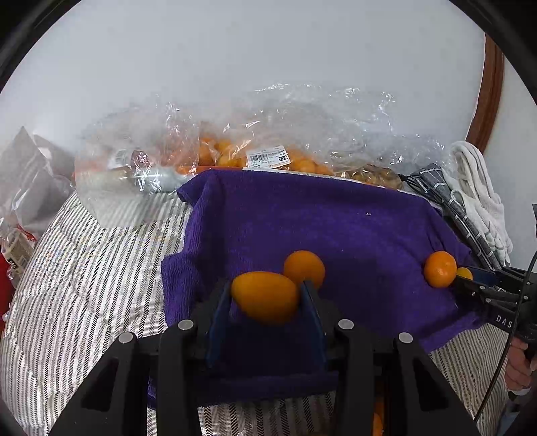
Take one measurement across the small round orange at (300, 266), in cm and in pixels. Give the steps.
True span ≈ 3.1 cm
Edge pixels: (284, 263), (325, 272)
Apparent span = √((325 - 284)² + (272 - 263)²) = 42 px
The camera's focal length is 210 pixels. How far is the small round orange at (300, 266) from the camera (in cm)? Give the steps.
Distance = focal length · true span / apparent span = 210 · 3.1 / 42 = 15.5 cm
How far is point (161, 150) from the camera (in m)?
0.217
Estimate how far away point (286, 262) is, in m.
0.151
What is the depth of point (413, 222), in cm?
25.2
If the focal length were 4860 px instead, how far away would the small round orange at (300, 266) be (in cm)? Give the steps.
Distance = focal length · true span / apparent span = 4860 · 3.1 / 42 = 358.7 cm
